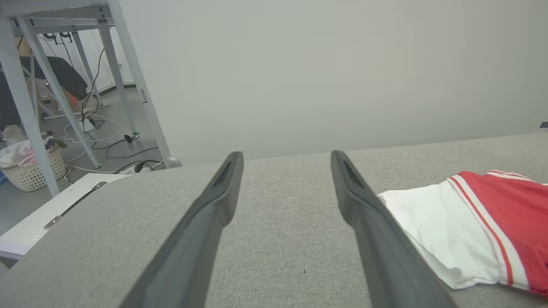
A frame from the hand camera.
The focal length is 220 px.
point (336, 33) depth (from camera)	491 millimeters
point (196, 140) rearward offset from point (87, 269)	406 millimeters
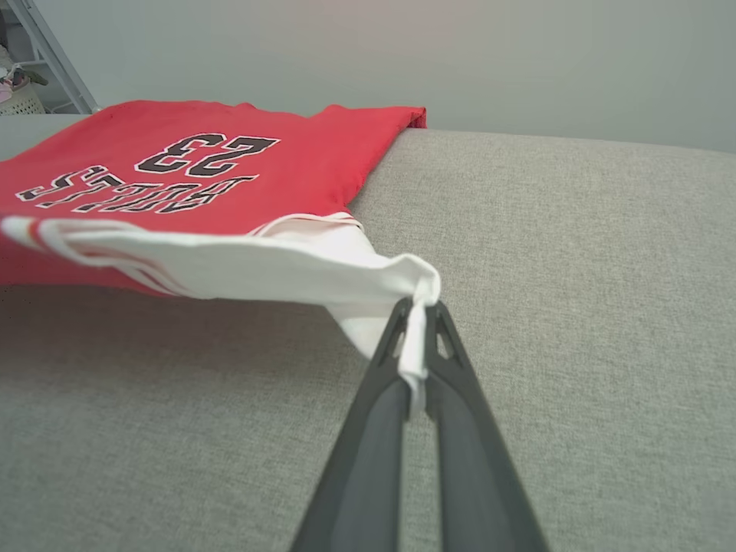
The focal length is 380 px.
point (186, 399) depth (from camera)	184 millimeters
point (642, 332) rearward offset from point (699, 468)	41 millimeters
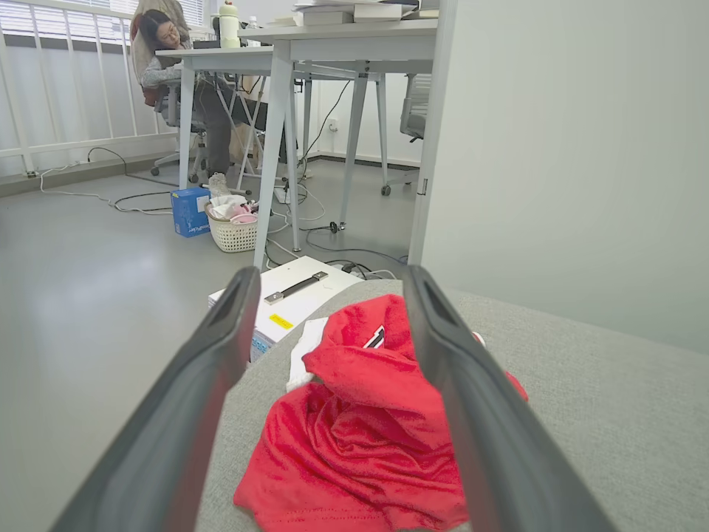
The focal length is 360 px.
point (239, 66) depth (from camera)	1172 millimeters
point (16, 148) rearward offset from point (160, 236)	357 millimeters
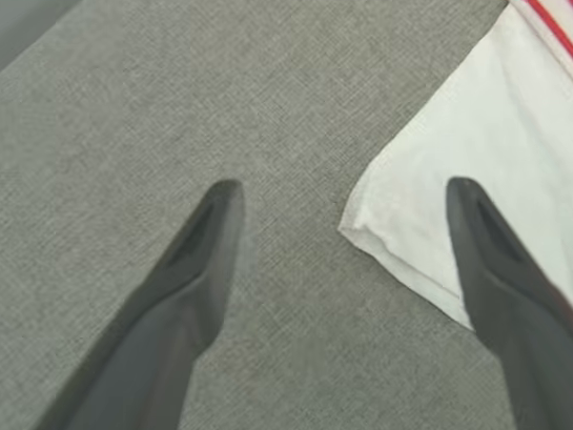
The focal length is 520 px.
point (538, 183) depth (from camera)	193 millimeters
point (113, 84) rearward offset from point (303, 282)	36 millimeters
